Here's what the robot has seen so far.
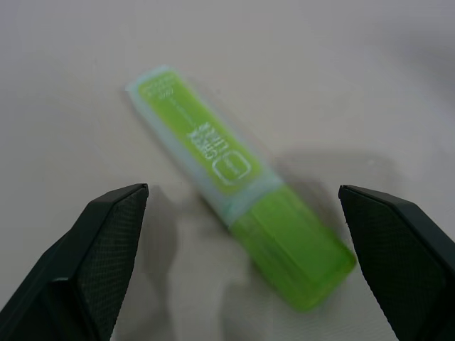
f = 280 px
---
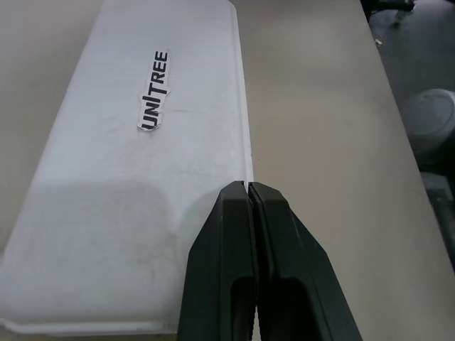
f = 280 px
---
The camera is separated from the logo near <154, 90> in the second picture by 4.9 inches.
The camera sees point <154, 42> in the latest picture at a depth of 5.5 inches.
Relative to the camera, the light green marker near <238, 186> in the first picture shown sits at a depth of 3.8 inches.
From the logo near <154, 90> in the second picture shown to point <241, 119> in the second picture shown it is 1.6 inches.
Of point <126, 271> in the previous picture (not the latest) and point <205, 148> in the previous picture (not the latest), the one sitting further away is point <205, 148> in the previous picture (not the latest).
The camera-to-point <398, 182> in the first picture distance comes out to 4.5 inches.
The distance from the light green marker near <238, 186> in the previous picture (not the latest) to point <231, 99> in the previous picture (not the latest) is 1.9 inches.
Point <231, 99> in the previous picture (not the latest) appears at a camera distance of 4.9 inches.
